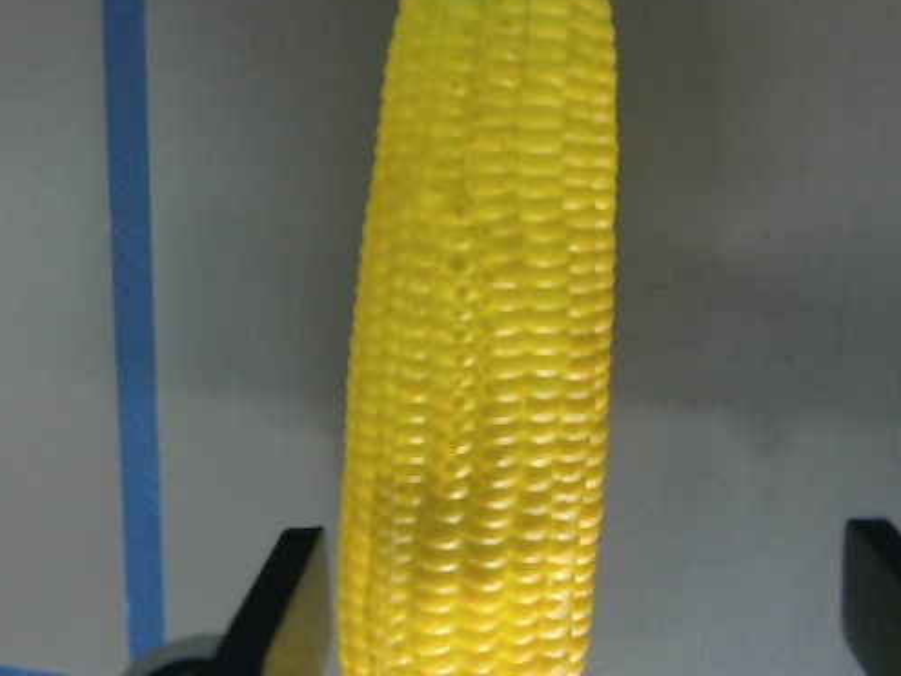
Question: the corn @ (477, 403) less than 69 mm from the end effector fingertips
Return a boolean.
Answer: true

